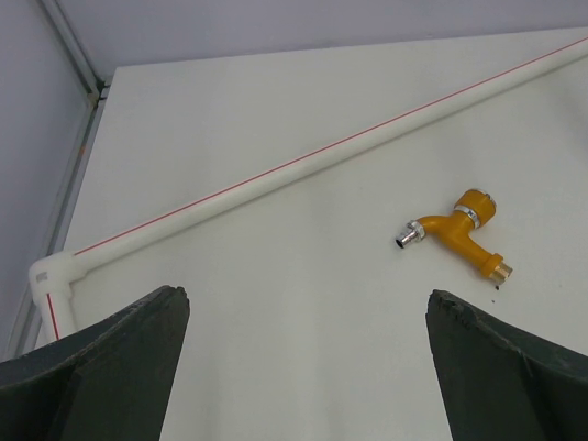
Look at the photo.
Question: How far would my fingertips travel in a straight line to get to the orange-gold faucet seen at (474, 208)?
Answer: 13.6 in, roughly.

